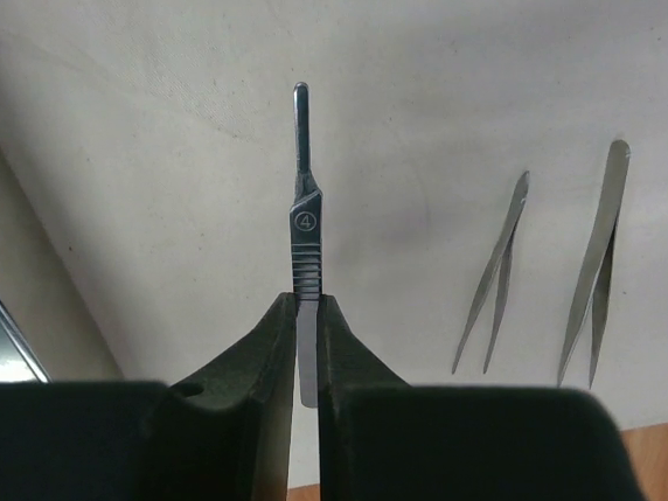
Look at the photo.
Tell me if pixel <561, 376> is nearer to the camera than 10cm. no
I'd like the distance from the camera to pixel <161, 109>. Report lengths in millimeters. about 150mm
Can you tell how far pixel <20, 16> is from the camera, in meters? about 0.133m
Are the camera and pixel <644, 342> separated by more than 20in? no
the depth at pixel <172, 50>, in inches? about 5.6in
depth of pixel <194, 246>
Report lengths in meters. about 0.176m
